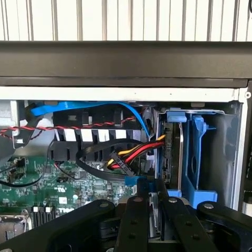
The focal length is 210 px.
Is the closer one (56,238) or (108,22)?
(56,238)

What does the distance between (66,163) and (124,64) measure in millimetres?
231

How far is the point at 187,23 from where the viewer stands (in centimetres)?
32.0

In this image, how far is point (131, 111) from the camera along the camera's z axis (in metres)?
0.225

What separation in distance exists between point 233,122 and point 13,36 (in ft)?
1.145

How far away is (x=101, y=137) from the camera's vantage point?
0.820 feet

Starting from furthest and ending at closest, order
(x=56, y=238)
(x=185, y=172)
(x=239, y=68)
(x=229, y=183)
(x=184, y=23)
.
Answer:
1. (x=184, y=23)
2. (x=185, y=172)
3. (x=229, y=183)
4. (x=239, y=68)
5. (x=56, y=238)

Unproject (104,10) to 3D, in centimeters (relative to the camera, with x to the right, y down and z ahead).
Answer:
(-3.4, -18.1, 32.6)

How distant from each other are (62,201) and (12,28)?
0.965ft

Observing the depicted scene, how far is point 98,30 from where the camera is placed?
331 mm

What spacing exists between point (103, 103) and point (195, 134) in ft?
0.332

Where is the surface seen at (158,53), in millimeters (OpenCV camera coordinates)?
(26, -56, 160)

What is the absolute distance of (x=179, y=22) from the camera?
1.052ft

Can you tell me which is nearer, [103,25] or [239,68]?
[239,68]

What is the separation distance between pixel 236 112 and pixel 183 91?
0.054 meters

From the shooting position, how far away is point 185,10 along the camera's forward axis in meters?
0.317

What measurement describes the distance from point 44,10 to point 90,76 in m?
0.241

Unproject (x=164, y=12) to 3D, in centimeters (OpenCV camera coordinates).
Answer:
(6.0, -17.8, 32.0)

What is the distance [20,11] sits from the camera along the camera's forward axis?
33.4 cm

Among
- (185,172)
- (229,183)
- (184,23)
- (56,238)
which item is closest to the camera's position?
(56,238)

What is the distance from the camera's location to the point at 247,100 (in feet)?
0.529

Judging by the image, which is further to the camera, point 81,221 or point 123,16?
point 123,16

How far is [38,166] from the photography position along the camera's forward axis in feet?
1.140
